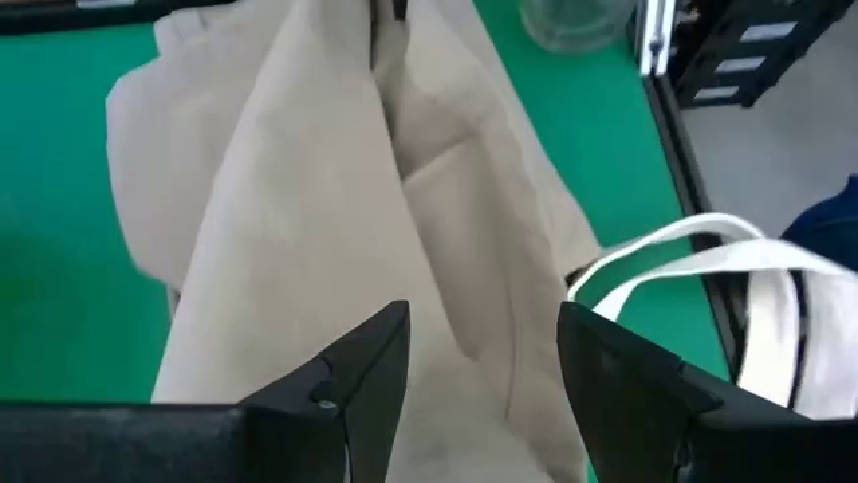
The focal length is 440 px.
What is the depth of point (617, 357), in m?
0.074
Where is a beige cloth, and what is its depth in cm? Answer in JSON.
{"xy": [338, 187], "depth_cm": 20.4}
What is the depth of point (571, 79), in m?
0.326
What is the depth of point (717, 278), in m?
0.262
